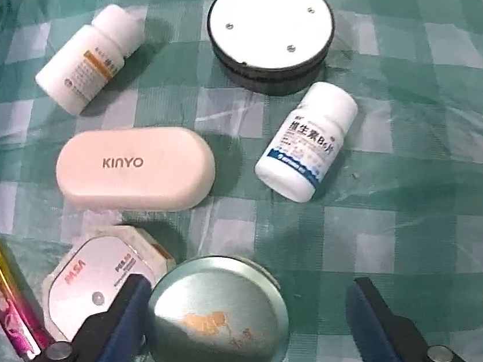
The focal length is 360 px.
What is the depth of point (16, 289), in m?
0.157
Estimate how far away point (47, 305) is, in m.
0.142
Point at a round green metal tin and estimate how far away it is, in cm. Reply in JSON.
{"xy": [219, 327], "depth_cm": 9.7}
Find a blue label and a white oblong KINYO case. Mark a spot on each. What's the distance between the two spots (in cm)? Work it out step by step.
Blue label: pixel (307, 142), depth: about 14.2 cm
White oblong KINYO case: pixel (137, 168), depth: about 14.4 cm
Gap in the image plane: about 7.1 cm
Depth gap = 14.4 - 14.2 = 0.2 cm
Distance = sqrt(gap in the image plane^2 + depth gap^2) = sqrt(7.1^2 + 0.2^2) = 7.1 cm
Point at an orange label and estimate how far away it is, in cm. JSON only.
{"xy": [91, 59], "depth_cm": 15.4}
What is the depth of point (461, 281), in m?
0.153
